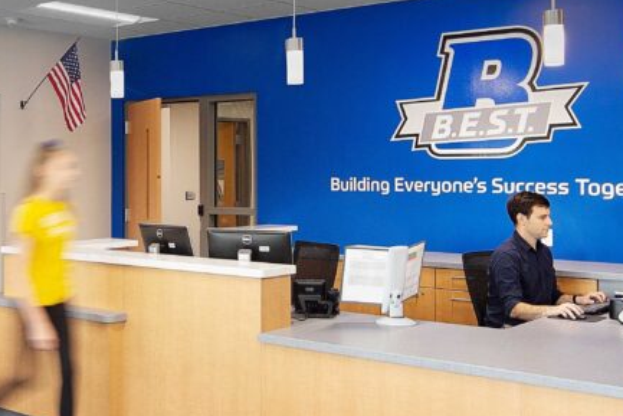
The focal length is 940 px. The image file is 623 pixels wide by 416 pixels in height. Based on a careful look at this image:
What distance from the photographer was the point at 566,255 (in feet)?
21.8

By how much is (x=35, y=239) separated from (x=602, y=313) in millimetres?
2960

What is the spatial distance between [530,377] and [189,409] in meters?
1.92

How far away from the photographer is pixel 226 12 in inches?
307

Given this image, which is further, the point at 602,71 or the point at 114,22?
the point at 114,22

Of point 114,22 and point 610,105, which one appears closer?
point 610,105

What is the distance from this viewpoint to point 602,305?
16.8 feet

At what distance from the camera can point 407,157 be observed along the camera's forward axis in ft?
24.2

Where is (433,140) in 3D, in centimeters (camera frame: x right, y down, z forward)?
(90, -49, 725)

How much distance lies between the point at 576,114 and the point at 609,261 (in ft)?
3.32

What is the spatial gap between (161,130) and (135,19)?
4.76 feet

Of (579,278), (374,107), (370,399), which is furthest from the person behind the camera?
(374,107)

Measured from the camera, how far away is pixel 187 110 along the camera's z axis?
10.8 m

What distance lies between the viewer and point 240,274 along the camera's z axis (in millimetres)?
4450

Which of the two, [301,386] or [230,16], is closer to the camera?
[301,386]

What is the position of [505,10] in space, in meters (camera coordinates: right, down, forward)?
(1.34, -1.36, 6.91)

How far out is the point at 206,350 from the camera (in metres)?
4.66

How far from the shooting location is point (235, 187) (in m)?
10.6

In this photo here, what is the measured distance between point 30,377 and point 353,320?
72.3 inches

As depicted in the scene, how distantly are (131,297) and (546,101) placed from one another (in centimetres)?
332

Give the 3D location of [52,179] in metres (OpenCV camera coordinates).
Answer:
(-1.20, -0.13, 4.30)

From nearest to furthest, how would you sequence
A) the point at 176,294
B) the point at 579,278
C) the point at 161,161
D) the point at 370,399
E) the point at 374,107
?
the point at 370,399 → the point at 176,294 → the point at 579,278 → the point at 374,107 → the point at 161,161

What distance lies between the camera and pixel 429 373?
3818 mm
